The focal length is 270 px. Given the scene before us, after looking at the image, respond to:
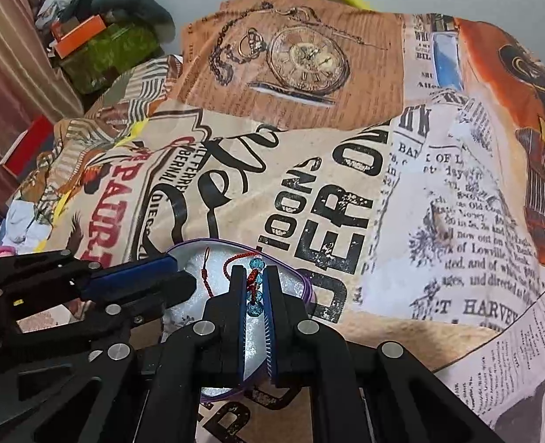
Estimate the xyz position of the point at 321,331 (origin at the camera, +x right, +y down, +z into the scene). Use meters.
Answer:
(0.016, 0.034, 0.079)

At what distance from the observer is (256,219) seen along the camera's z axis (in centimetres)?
19.8

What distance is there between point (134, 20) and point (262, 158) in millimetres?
1467

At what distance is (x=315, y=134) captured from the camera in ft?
0.985

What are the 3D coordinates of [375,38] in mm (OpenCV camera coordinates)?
(200, -334, 396)

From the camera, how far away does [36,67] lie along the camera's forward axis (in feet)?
3.027

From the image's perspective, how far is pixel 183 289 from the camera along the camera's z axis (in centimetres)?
13.5

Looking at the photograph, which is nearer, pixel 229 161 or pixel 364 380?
pixel 364 380

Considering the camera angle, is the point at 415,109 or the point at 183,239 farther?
the point at 415,109

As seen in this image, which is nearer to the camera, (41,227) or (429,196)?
(429,196)

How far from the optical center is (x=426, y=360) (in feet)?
0.363

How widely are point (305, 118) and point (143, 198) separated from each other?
0.768ft

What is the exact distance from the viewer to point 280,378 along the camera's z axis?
0.069 metres

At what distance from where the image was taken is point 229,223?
19.8cm

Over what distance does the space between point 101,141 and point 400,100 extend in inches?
31.03

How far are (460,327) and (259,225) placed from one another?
15.0cm

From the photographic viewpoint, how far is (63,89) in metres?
1.125

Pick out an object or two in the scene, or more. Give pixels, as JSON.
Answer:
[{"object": "red cord bracelet", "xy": [253, 282]}]
